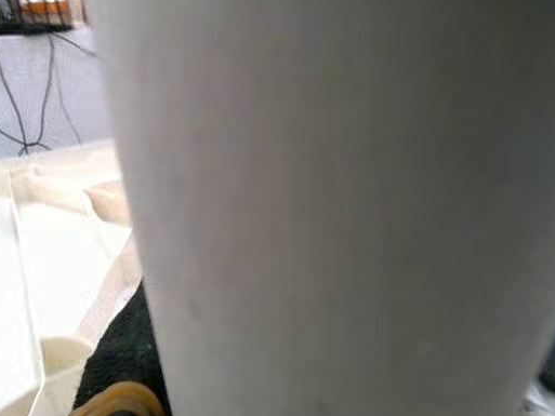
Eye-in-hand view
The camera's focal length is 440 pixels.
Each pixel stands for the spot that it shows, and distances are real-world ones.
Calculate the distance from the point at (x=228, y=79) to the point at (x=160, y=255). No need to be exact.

3 centimeters

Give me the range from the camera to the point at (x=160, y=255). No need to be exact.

6 centimeters

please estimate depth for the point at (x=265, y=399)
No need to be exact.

6 centimeters

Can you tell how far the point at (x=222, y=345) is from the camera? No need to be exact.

6 centimeters

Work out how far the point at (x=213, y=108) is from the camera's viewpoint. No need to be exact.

5 centimeters

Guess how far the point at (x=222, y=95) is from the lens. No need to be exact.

5 centimeters

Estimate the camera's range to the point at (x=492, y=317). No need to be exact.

6 centimeters

